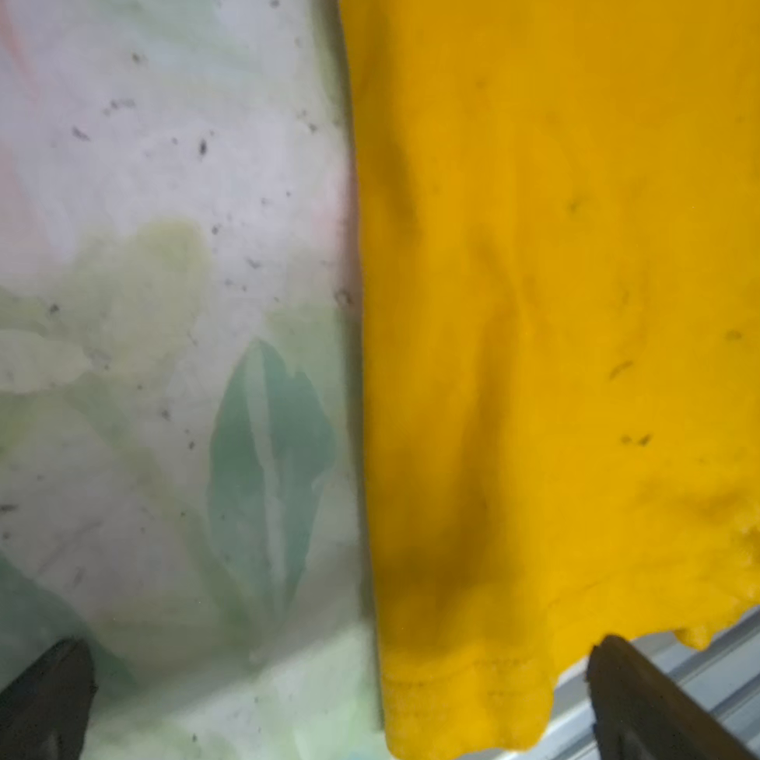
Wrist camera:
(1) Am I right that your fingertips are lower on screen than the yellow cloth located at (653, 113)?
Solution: Yes.
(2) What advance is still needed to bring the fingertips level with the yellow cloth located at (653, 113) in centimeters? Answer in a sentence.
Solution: The axial distance from the jaws to the yellow cloth is 6.5 centimeters.
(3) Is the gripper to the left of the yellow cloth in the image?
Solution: yes
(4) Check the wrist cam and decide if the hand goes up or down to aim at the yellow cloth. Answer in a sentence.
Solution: In my own camera frame, to point at the yellow cloth I have to go up.
